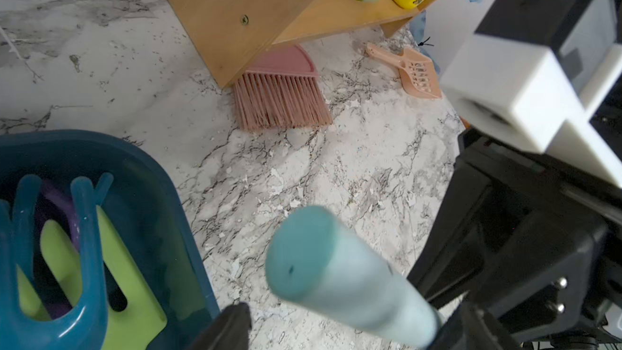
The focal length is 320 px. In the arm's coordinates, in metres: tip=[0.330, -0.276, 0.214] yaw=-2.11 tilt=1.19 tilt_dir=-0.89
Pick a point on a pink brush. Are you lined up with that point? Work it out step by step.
Pink brush: pixel (280, 91)
Spot straight below the gripper: (167, 347)
Offset right in the picture ~ 0.044 m
Offset up in the picture ~ 0.234 m
Picture right, in the arm's axes = (cos(yaw), sin(yaw)) = (cos(-2.11), sin(-2.11)) = (-0.513, -0.858)
Picture up, in the arm's axes = (-sin(yaw), cos(yaw)) = (0.858, -0.513)
Move = offset right * picture right + offset up * picture up = 0.044 * (-0.513, -0.858) + 0.234 * (0.858, -0.513) = (0.178, -0.158) m
Target = tip + move = (0.330, -0.276) + (0.178, -0.158) = (0.508, -0.434) m
Distance to move = sqrt(0.178**2 + (-0.158)**2) = 0.238 m
Lined up (within 0.02 m)? 0.238 >= 0.02, so no
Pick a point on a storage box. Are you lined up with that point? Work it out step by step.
Storage box: pixel (42, 140)
Spot straight below the gripper: (167, 347)
Offset right in the picture ~ -0.103 m
Offset up in the picture ~ 0.081 m
Picture right, in the arm's axes = (cos(yaw), sin(yaw)) = (cos(-2.11), sin(-2.11)) = (-0.513, -0.858)
Picture up, in the arm's axes = (-sin(yaw), cos(yaw)) = (0.858, -0.513)
Move = offset right * picture right + offset up * picture up = -0.103 * (-0.513, -0.858) + 0.081 * (0.858, -0.513) = (0.122, 0.047) m
Target = tip + move = (0.330, -0.276) + (0.122, 0.047) = (0.452, -0.229) m
Distance to move = sqrt(0.122**2 + 0.047**2) = 0.131 m
Lined up (within 0.02 m)? 0.131 >= 0.02, so no
